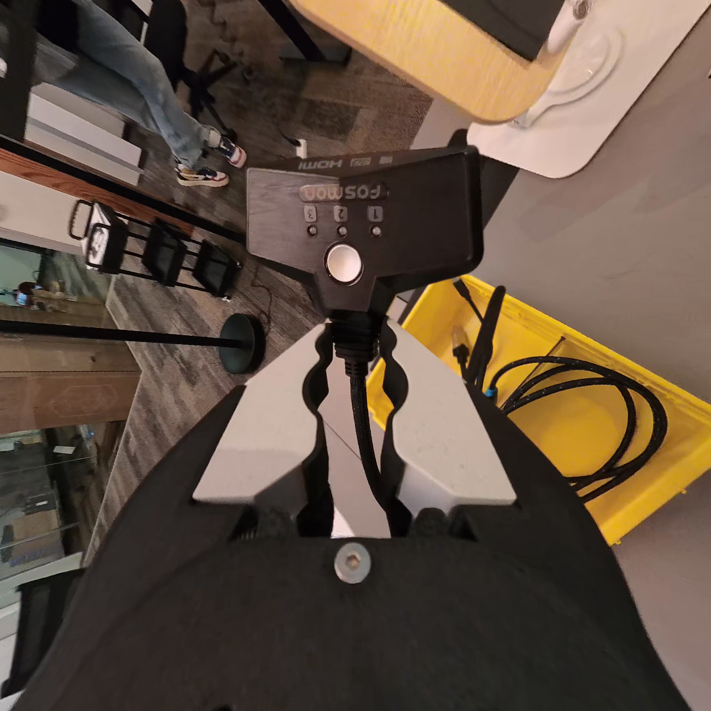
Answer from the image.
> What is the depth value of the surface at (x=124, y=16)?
174.9cm.
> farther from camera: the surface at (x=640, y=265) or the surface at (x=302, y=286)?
The surface at (x=302, y=286).
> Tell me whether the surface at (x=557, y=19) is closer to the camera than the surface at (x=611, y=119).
Yep.
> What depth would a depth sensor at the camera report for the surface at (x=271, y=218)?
13.1cm.
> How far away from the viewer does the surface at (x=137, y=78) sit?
147.9cm.
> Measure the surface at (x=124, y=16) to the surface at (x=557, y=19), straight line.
275.9cm.
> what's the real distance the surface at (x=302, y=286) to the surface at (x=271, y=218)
147.1cm.
